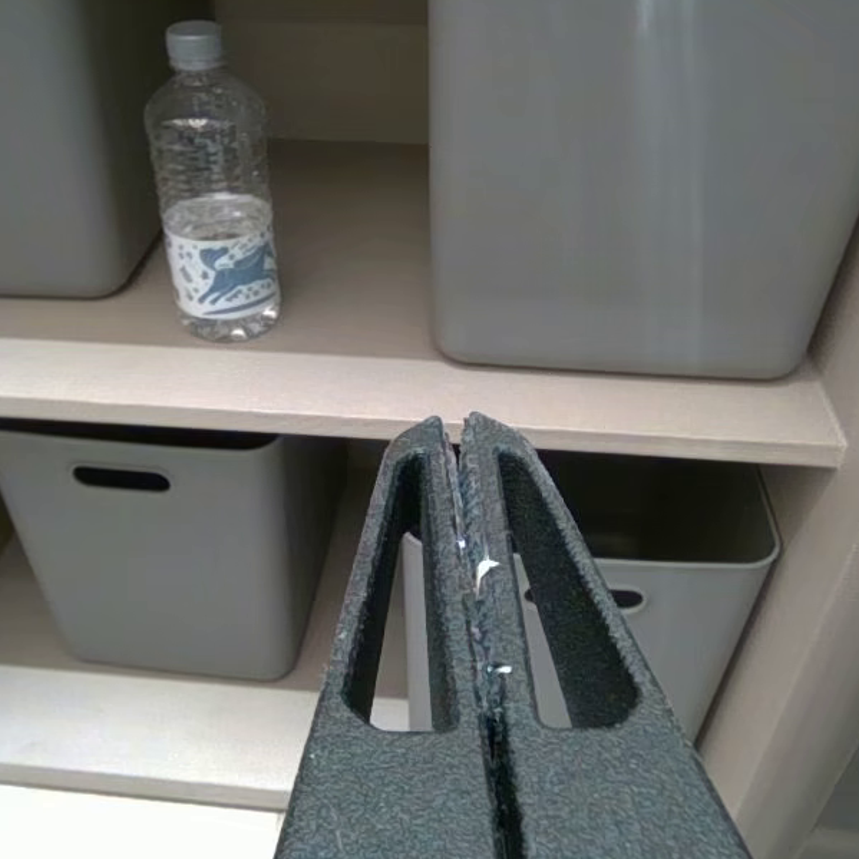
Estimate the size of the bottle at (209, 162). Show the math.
Physical size ≈ 19.2 cm
Edges: (197, 20), (224, 341)
Apparent size = √((224 − 197)² + (341 − 20)²) = 322 px
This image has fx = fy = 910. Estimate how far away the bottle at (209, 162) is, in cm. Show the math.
Depth = focal length × physical size ÷ apparent size = 910 × 19.2 ÷ 322 = 54.3 cm
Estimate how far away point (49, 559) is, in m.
0.799
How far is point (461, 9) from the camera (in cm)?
43.5
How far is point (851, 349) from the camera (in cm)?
52.2
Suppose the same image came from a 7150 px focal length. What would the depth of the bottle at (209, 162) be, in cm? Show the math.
Depth = focal length × physical size ÷ apparent size = 7150 × 19.2 ÷ 322 = 426.3 cm
